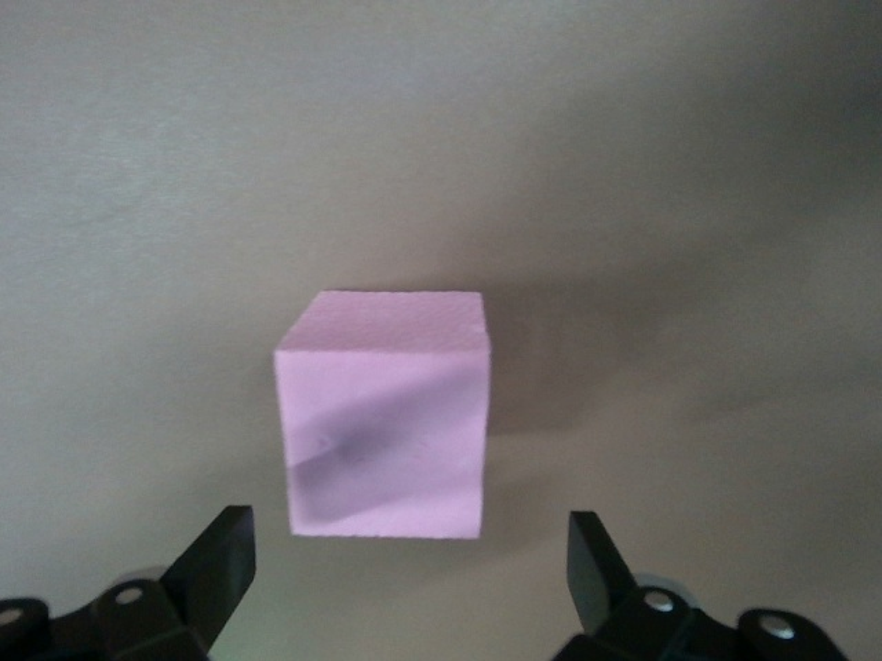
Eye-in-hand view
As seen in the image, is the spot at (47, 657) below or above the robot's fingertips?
below
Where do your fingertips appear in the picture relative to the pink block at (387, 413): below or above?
below
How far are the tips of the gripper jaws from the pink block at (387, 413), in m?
0.044 m
